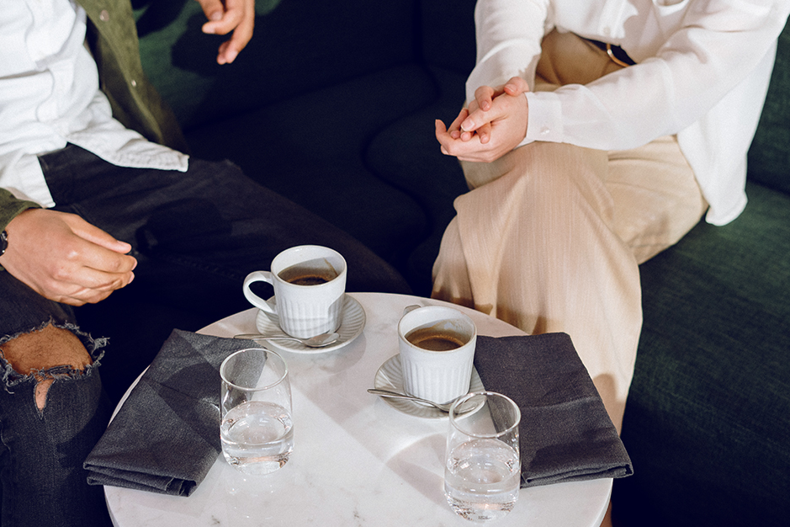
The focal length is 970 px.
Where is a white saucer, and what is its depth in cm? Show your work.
Position in the image: (298, 348)
Edges: (260, 332), (363, 323)
Size in the image = sqrt((363 - 260)^2 + (332 - 323)^2) = 103 px
Real size: about 11.6 cm
Distance = focal length * real size / size in the image = 970 * 11.6 / 103 = 109.2 cm
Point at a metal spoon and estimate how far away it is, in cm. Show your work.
Position in the image: (305, 341)
Edges: (235, 336), (339, 339)
Size in the image = sqrt((339 - 235)^2 + (339 - 336)^2) = 104 px
Real size: about 11.2 cm
Distance = focal length * real size / size in the image = 970 * 11.2 / 104 = 104.5 cm
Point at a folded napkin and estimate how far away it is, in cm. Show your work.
Position in the image: (168, 420)
Edges: (126, 487), (219, 338)
Size in the image = sqrt((219 - 126)^2 + (487 - 338)^2) = 176 px
Real size: about 16.9 cm
Distance = focal length * real size / size in the image = 970 * 16.9 / 176 = 93.1 cm
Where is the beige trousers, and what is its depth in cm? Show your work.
Position in the image: (568, 231)
Edges: (589, 44), (613, 422)
Size in the image = sqrt((613 - 589)^2 + (422 - 44)^2) = 379 px
Real size: about 48.2 cm
Distance = focal length * real size / size in the image = 970 * 48.2 / 379 = 123.4 cm
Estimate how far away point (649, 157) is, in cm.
142.5
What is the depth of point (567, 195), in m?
1.217
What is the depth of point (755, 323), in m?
1.334
